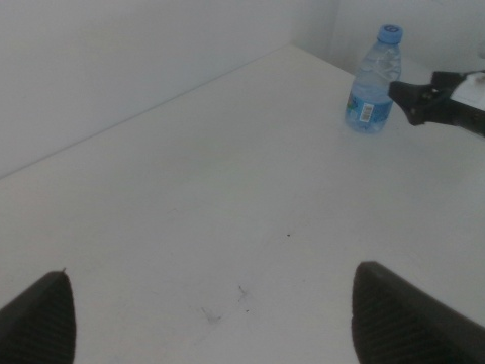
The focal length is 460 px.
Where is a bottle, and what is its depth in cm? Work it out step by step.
Position in the image: (373, 81)
Edge pixels: (361, 131), (392, 25)
Size in pixels = √((392 − 361)² + (131 − 25)²) = 110 px
True size ≈ 15.2 cm
Distance = focal length × true size ÷ size in pixels = 460 × 15.2 ÷ 110 = 63.6 cm
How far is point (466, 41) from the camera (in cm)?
79.4
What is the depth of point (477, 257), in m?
0.532
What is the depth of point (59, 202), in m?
0.623
